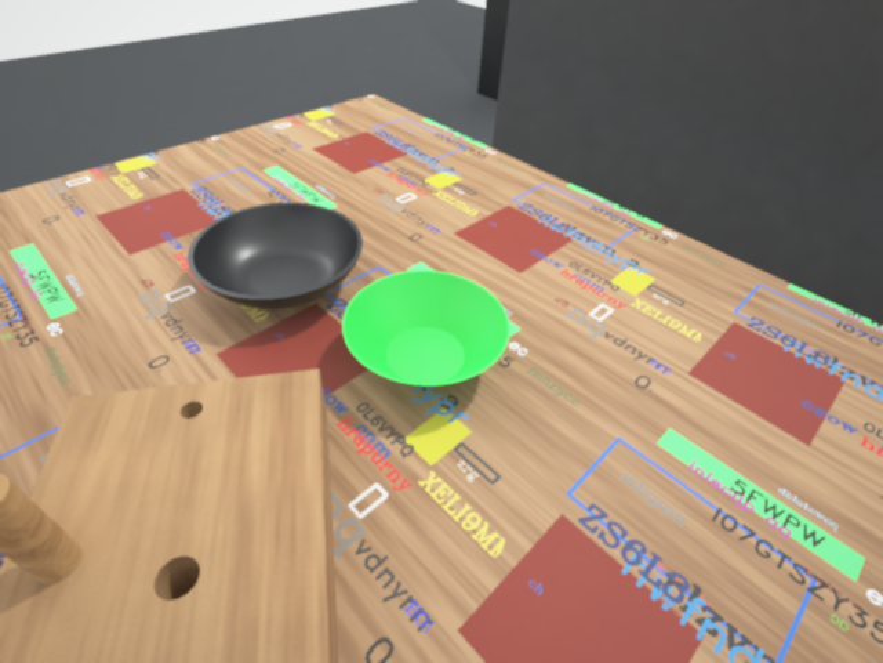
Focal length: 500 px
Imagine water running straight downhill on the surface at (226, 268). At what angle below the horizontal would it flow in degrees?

39°

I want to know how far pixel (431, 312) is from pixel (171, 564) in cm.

19 centimetres

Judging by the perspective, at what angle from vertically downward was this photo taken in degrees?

46°

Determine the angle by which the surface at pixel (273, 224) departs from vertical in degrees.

37°

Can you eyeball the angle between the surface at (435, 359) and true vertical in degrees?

90°

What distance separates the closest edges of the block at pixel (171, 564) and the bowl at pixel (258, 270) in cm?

6 centimetres

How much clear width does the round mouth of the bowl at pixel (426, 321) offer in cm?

9 centimetres

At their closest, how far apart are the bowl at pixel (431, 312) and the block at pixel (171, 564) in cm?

2 centimetres

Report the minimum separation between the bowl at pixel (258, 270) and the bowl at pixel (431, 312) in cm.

2 centimetres

